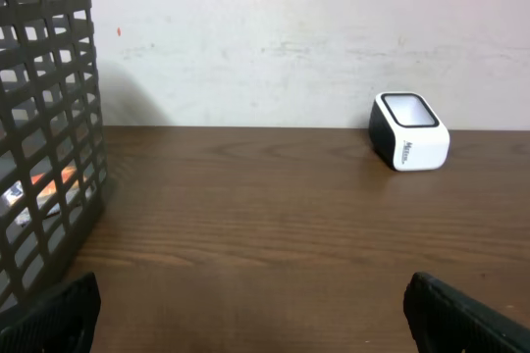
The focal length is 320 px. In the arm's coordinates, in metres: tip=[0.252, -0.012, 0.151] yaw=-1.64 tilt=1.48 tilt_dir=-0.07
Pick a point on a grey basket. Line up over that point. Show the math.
Grey basket: at (26, 137)
Spot straight below the gripper: below the image
Gap right in the image ≈ -0.150 m
Gap up in the image ≈ 0.130 m
Image right, in the arm's axes = (cos(yaw), sin(yaw)) = (cos(-1.64), sin(-1.64)) = (-0.069, -0.998)
Image up, in the arm's axes = (-sin(yaw), cos(yaw)) = (0.998, -0.069)
Move = gap right · image right + gap up · image up = -0.150 · (-0.069, -0.998) + 0.130 · (0.998, -0.069) = (0.140, 0.141) m
New position = tip + move = (0.252, -0.012) + (0.140, 0.141) = (0.392, 0.129) m
Length of the move = √(0.140² + 0.141²) = 0.199 m
Lined up to begin with (within 0.02 m)? 0.199 ≥ 0.02, so no
